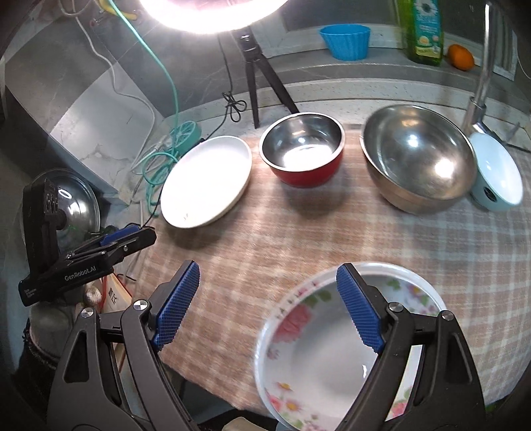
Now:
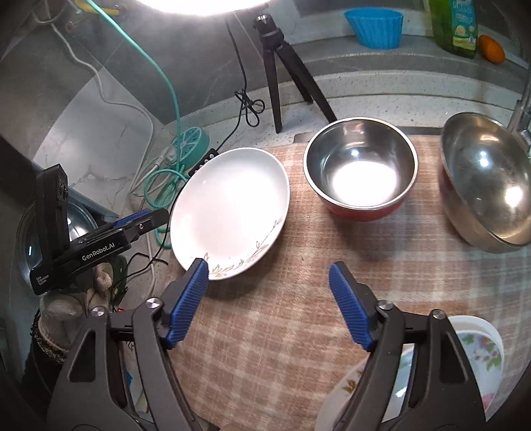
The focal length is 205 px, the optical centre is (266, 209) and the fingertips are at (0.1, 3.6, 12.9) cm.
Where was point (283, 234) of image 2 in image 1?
[244, 198]
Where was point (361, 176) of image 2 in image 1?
[305, 156]
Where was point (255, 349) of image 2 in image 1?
[214, 288]
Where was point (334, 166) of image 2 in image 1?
[285, 148]
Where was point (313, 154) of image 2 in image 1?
[269, 139]
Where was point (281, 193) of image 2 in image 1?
[245, 168]
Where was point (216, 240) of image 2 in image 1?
[194, 204]
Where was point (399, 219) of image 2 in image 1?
[335, 188]
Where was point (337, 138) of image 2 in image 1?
[288, 128]
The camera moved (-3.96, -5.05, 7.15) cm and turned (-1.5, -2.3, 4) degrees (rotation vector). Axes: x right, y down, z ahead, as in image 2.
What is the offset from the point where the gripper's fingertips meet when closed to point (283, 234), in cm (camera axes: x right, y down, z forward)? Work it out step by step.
Same point in image 1: (244, 198)
Lens distortion: small
With the camera's turn undone = (244, 198) rotated by (1.5, 2.3, -4) degrees = (251, 194)
Shift in y = 194 - 234 = -40 px
Pixels from centre = 194 - 209 = -15 px
Depth = (focal length * move down - pixels from centre * move ahead) / shift = (205 * (-5.05) - (-15) * 7.15) / (-40) = (-1035.25 - (-107.25)) / (-40) = -928 / (-40) = 23.2 cm
Right of the camera = (x - centre x) * depth / focal length = (283 - 266) * 23.2 / 205 = 1.9 cm
Down from the camera = (y - centre y) * depth / focal length = (234 - 209) * 23.2 / 205 = 2.8 cm
Offset = (right, down, depth) - fingertips = (1.9, 2.8, 23.2) - (0.1, 3.6, 12.9) = (1.8, -0.8, 10.3) cm
Between the fingers? no
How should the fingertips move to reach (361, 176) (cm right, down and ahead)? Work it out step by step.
Same point in image 1: (305, 156)
Lens distortion: too large to triangulate
Estimated depth ~ 20.2 cm
Right of the camera ~ 10.3 cm
Down from the camera ~ -3.5 cm
Offset = (right, down, depth) - fingertips = (10.3, -3.5, 20.2) - (0.1, 3.6, 12.9) = (10.2, -7.1, 7.3) cm
Between the fingers? no
